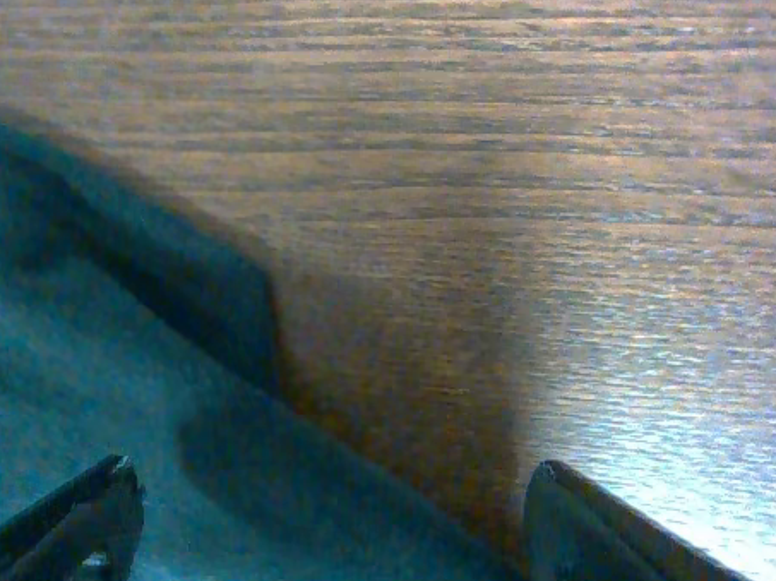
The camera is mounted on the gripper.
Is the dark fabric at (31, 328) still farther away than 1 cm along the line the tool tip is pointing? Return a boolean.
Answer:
True
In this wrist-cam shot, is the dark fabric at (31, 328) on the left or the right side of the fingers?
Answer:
left
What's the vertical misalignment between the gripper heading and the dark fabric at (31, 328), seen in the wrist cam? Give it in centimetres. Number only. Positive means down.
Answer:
-1.2
